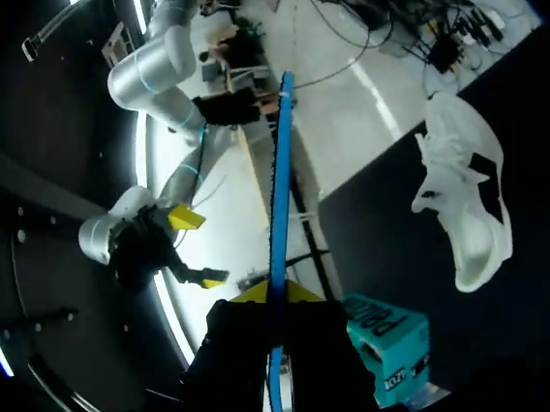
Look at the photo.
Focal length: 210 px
Q: Which of the spot at (302, 143) or the spot at (297, 186) is the shorter distance from the camera? Tell me briefly.
A: That's the spot at (302, 143).
Q: How far is the spot at (120, 177) from where the picture was taken? Tell me briefly.
A: Around 2.67 meters.
Q: is the spot at (433, 182) behind the spot at (142, 107) depth-wise
A: No.
Q: Give me the range from the camera to the spot at (228, 87). Tell me briefly.
A: Close to 3.37 meters.
Q: Estimate how far from the lens the spot at (371, 149) is. Tell me briefly.
A: 1.47 meters or so.
